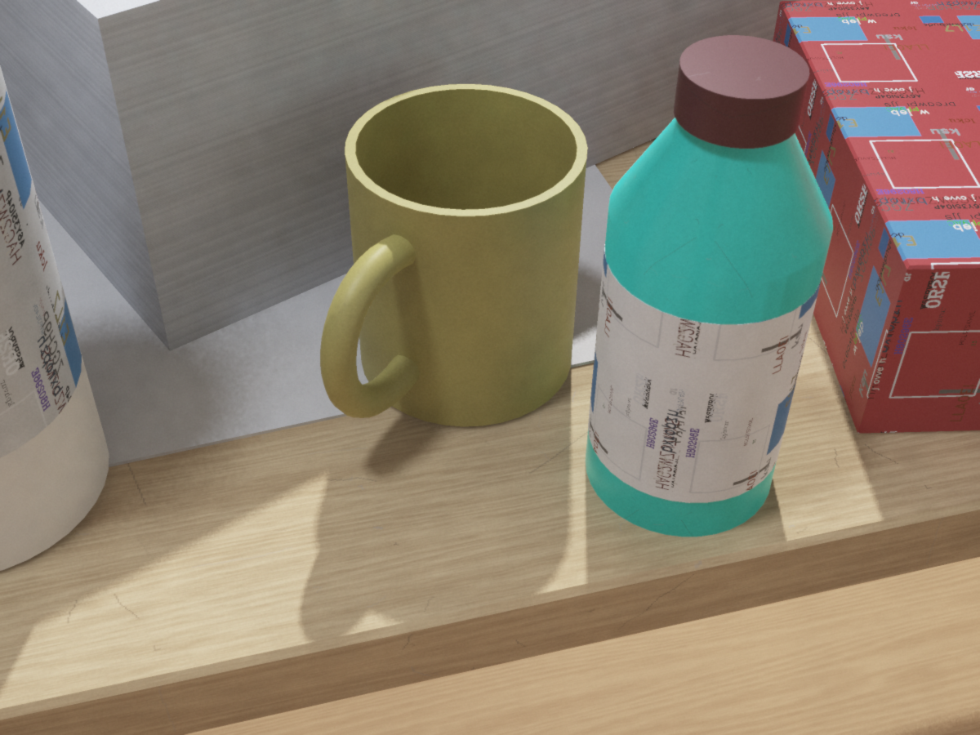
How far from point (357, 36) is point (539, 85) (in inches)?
3.46

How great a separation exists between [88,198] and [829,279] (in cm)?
25.1

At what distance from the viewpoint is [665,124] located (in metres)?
0.516

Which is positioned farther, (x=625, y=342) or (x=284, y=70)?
(x=284, y=70)

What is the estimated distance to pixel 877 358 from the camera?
0.372 meters

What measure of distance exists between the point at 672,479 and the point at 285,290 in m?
0.161

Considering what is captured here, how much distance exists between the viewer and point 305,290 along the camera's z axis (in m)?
0.439

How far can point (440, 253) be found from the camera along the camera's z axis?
34.5cm

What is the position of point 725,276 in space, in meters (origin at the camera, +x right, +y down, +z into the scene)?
(0.056, -0.022, 0.296)

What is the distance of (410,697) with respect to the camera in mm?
1135

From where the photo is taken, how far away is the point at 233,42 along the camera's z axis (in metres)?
0.365

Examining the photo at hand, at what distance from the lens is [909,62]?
1.419ft

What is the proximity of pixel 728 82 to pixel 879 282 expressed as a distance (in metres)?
0.113

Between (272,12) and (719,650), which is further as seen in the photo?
(719,650)

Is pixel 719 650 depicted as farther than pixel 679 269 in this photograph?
Yes

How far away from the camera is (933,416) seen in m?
0.387

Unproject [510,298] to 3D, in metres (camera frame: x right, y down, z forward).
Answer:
(0.006, -0.020, 0.359)
